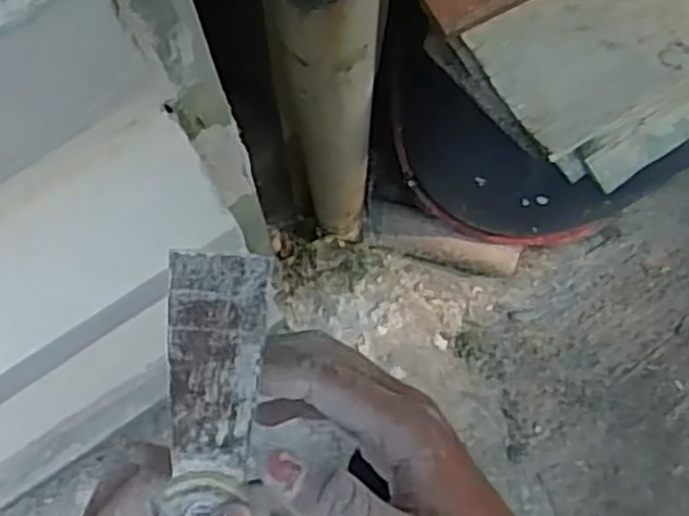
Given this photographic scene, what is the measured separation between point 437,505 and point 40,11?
0.223 meters

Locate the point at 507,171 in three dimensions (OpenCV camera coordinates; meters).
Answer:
(0.223, -0.122, 1.072)

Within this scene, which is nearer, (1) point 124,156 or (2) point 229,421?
(2) point 229,421

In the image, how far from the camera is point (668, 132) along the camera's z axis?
75.4 cm

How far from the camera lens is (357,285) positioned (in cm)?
153.3

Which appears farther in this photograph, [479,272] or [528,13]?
[479,272]

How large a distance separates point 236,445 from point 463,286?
1.303 meters

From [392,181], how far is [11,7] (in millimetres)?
1344

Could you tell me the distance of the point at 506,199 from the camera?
45.29 inches

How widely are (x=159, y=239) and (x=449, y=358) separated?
109.8cm

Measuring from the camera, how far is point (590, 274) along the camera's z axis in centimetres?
158.5

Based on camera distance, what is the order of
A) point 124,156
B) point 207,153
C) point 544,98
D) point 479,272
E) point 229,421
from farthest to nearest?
point 479,272
point 544,98
point 207,153
point 124,156
point 229,421

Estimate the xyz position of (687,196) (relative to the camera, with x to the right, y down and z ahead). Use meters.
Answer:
(0.694, -0.129, 1.603)

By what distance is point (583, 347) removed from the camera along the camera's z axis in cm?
157.7

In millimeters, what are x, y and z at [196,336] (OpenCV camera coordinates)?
(-55, 28, 290)

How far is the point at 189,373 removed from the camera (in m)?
0.293

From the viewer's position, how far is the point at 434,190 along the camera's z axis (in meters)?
1.337

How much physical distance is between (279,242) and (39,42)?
1.319m

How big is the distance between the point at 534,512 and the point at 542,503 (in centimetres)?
2.3

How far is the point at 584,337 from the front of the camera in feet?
5.170

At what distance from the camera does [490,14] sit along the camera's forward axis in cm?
72.4

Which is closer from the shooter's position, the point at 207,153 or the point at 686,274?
the point at 207,153

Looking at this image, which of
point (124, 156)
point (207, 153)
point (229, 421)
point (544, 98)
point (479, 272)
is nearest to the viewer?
point (229, 421)
